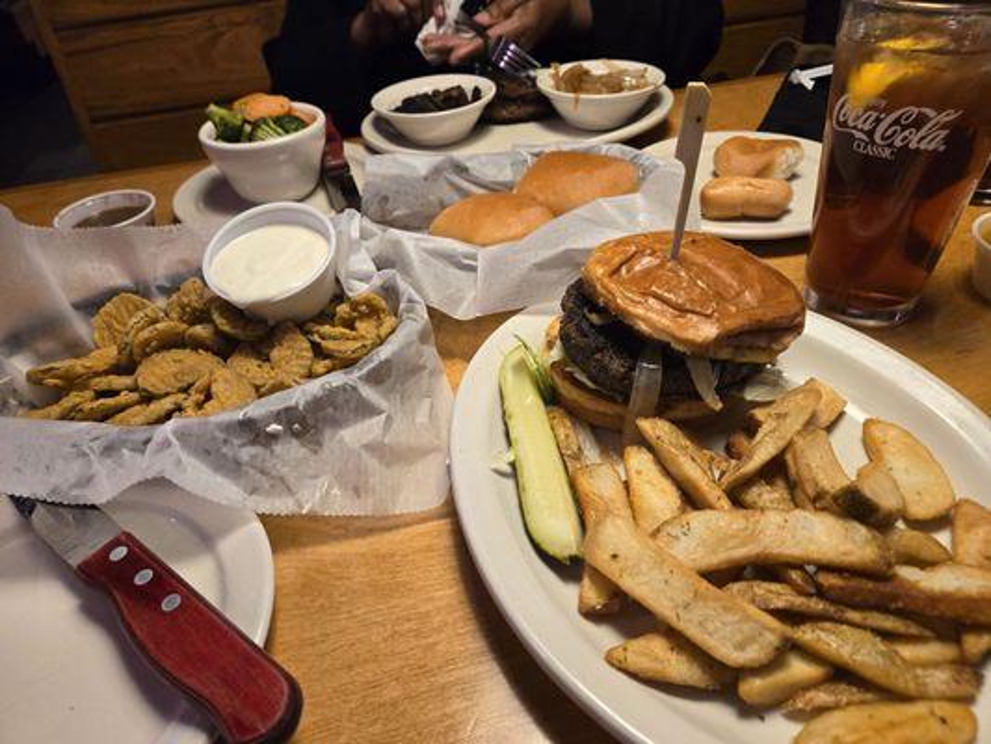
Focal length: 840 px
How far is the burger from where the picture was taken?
roughly 36.9 cm
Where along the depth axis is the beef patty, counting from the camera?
roughly 38.8 cm
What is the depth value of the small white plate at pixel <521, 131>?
roughly 69.3 cm
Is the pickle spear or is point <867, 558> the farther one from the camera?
the pickle spear
